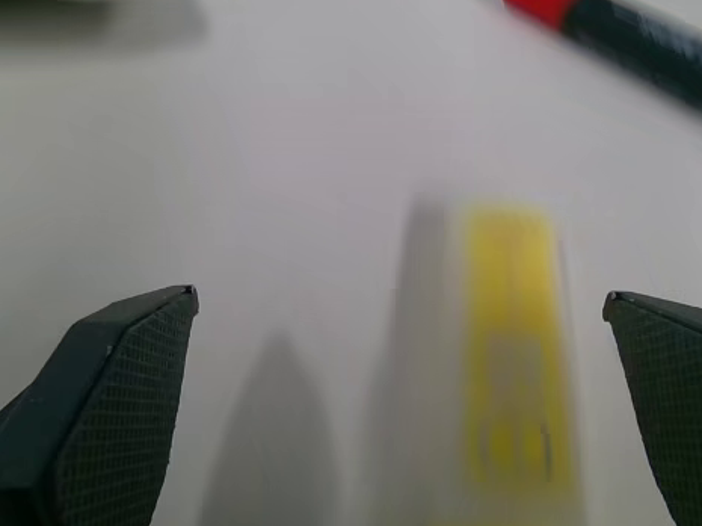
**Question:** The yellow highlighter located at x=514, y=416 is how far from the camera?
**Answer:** The yellow highlighter located at x=514, y=416 sits about 11.3 cm away.

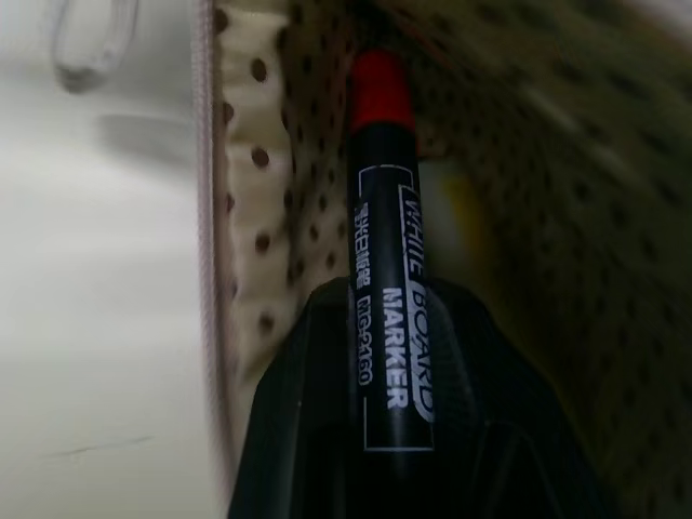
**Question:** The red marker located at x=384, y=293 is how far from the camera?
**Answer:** The red marker located at x=384, y=293 sits about 7.9 cm away.

